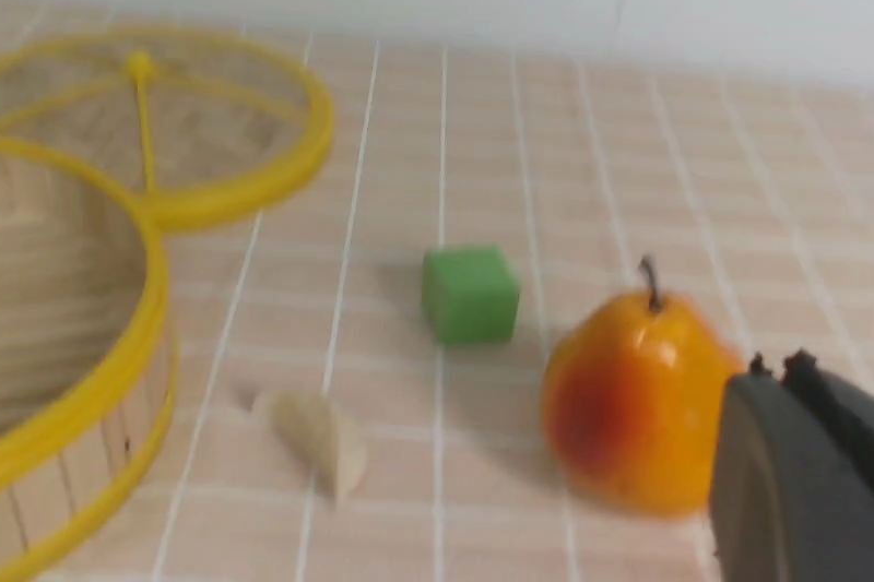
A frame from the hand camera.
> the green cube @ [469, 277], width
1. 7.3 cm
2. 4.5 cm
2
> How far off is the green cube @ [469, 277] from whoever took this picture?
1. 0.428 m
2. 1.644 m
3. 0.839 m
1
